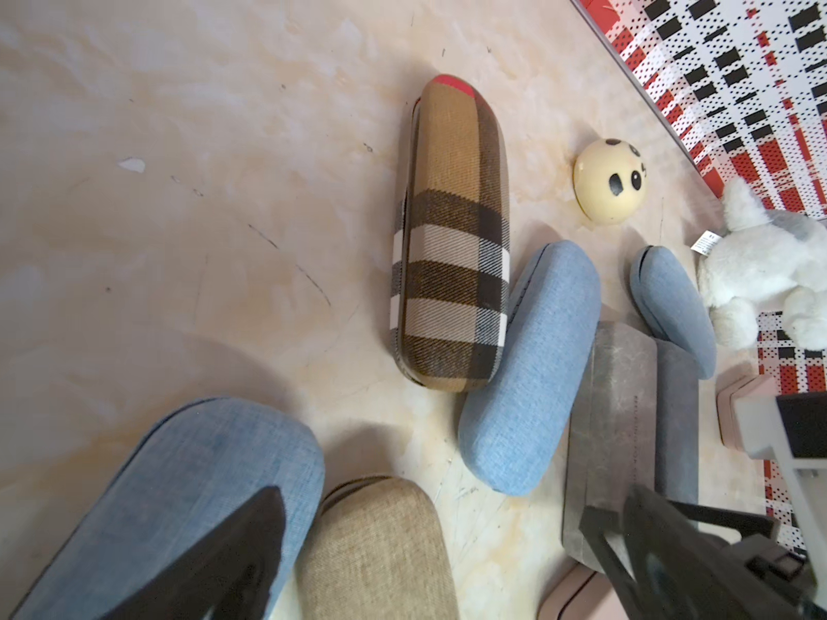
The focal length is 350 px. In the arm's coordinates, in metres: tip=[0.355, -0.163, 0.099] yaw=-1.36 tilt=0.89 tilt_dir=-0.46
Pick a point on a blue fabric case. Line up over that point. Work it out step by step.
Blue fabric case: at (513, 418)
Going straight down, the gripper lands at: (337, 451)
Offset right in the image: about 0.080 m
Offset up in the image: about 0.011 m
Image right, in the arm's axes = (cos(yaw), sin(yaw)) = (cos(-1.36), sin(-1.36)) = (0.209, -0.978)
Image up, in the arm's axes = (-sin(yaw), cos(yaw)) = (0.978, 0.209)
Move = offset right * image right + offset up * image up = 0.080 * (0.209, -0.978) + 0.011 * (0.978, 0.209) = (0.027, -0.076) m
Target = tip + move = (0.355, -0.163) + (0.027, -0.076) = (0.382, -0.239) m
Distance to move = sqrt(0.027^2 + (-0.076)^2) = 0.081 m
Lined up before the move (within 0.02 m)? 0.081 >= 0.02, so no
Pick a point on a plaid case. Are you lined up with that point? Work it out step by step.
Plaid case: at (451, 254)
Going straight down, the gripper lands at: (337, 451)
Offset right in the image: about 0.033 m
Offset up in the image: about 0.085 m
Image right, in the arm's axes = (cos(yaw), sin(yaw)) = (cos(-1.36), sin(-1.36)) = (0.209, -0.978)
Image up, in the arm's axes = (-sin(yaw), cos(yaw)) = (0.978, 0.209)
Move = offset right * image right + offset up * image up = 0.033 * (0.209, -0.978) + 0.085 * (0.978, 0.209) = (0.090, -0.015) m
Target = tip + move = (0.355, -0.163) + (0.090, -0.015) = (0.445, -0.178) m
Distance to move = sqrt(0.090^2 + (-0.015)^2) = 0.091 m
Lined up (within 0.02 m)? 0.091 >= 0.02, so no
